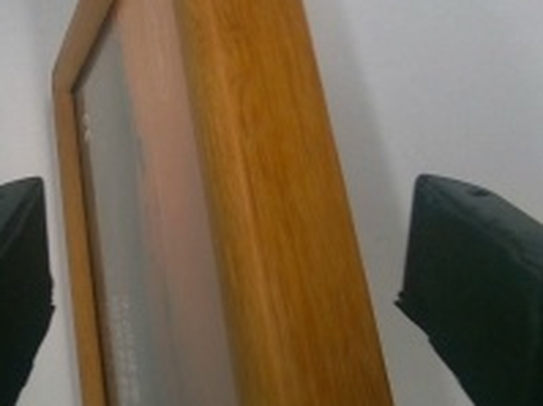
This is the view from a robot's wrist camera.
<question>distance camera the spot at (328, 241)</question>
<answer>Estimated at 91 mm.</answer>
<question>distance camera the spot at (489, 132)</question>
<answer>Estimated at 218 mm.</answer>
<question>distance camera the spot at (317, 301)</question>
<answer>Estimated at 89 mm.</answer>
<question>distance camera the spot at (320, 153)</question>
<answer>Estimated at 94 mm.</answer>
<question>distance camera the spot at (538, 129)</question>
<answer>Estimated at 219 mm.</answer>
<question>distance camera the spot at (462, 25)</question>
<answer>Estimated at 225 mm.</answer>
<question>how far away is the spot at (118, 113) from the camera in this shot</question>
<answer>Depth: 144 mm.</answer>
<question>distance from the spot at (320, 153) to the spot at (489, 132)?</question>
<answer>My estimate is 141 mm.</answer>
